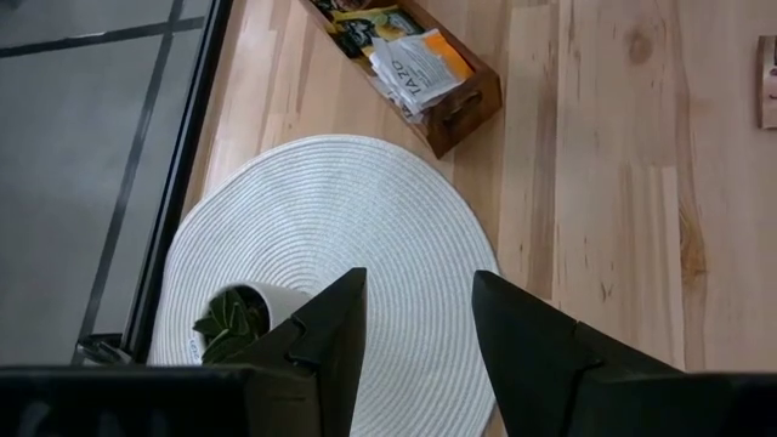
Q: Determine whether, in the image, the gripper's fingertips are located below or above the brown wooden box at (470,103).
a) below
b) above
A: a
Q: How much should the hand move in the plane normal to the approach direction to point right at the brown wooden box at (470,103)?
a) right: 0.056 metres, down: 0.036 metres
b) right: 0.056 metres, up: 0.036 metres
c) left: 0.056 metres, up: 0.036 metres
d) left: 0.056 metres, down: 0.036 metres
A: b
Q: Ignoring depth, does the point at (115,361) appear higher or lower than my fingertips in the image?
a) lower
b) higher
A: a
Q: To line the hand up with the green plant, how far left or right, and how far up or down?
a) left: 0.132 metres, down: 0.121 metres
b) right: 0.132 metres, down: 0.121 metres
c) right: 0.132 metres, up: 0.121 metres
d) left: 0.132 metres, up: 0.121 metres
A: a
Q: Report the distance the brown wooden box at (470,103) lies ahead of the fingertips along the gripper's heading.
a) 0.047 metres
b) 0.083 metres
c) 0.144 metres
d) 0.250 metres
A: d
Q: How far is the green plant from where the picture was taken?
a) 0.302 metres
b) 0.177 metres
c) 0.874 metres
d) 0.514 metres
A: a
